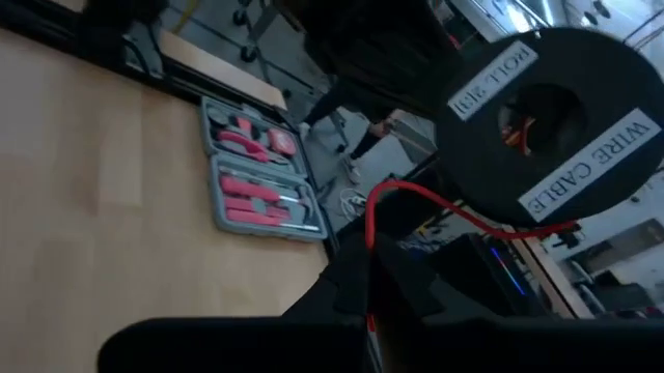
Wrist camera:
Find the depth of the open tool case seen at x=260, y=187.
21.1 in

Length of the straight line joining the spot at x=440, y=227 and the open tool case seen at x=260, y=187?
104.1 in

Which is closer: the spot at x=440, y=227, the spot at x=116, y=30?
the spot at x=116, y=30

